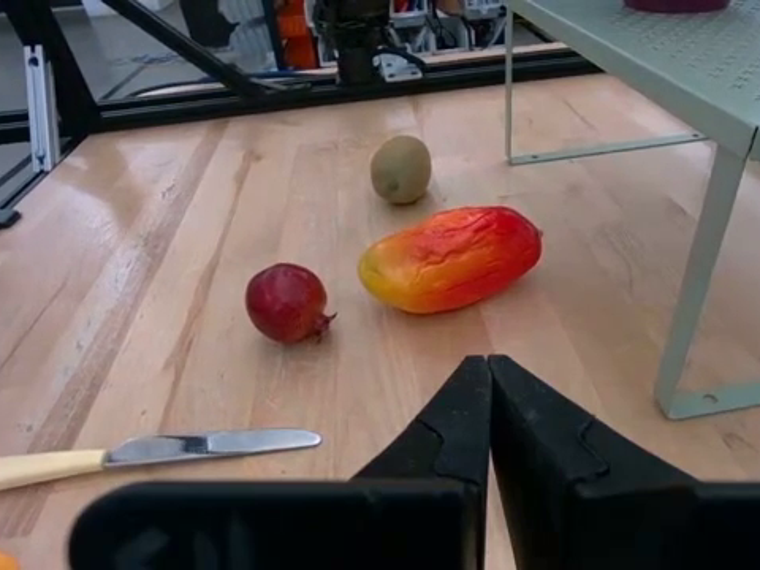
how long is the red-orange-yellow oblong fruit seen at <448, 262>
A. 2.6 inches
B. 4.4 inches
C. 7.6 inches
B
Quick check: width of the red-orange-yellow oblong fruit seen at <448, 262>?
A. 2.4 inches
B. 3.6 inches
A
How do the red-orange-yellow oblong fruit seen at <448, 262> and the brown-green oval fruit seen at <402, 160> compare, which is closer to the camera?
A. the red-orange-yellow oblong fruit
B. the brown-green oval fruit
A
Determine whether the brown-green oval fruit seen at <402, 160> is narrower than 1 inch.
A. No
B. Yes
A
